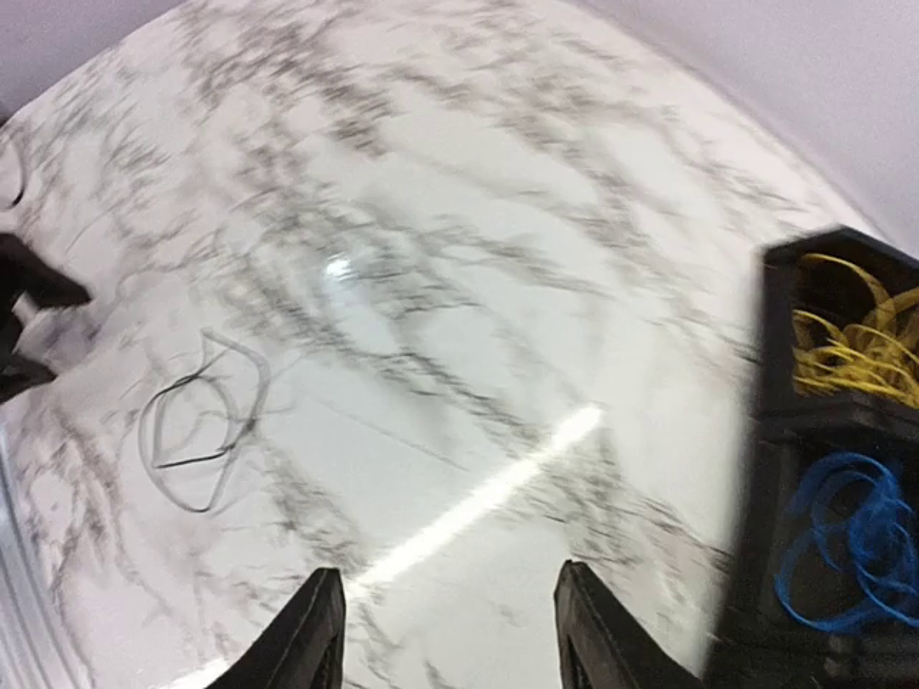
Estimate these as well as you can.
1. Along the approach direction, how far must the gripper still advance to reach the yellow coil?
About 147 mm.
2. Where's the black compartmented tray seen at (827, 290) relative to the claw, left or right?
I'd say right.
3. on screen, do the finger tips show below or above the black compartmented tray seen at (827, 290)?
In the photo, the finger tips are below the black compartmented tray seen at (827, 290).
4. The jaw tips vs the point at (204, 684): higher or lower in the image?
In the image, the jaw tips appear higher than the point at (204, 684).
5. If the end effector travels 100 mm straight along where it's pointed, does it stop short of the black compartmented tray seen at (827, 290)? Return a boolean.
True
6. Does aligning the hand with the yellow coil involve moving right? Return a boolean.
True
